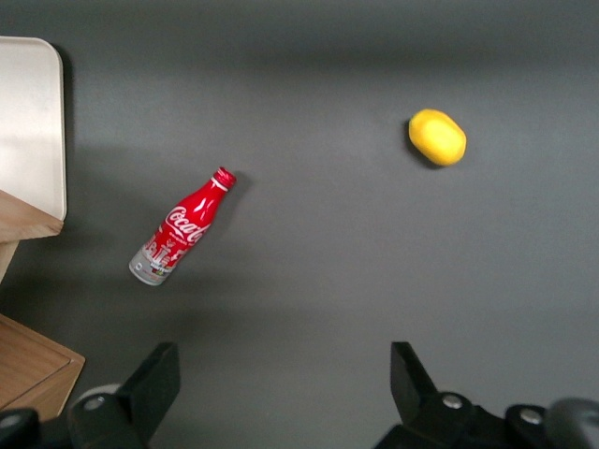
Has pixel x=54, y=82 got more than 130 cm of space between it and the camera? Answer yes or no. No
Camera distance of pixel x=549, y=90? Close to 48.5 cm.
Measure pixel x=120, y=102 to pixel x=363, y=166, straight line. roughly 35.8 cm
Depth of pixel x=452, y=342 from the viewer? It's roughly 53.2 cm from the lens.
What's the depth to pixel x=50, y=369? It's about 51.2 cm away.
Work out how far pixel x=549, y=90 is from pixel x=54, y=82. 69.1 cm
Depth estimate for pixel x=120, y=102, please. It's roughly 51.1 cm from the lens.
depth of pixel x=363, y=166 Its depth is about 50.7 cm.
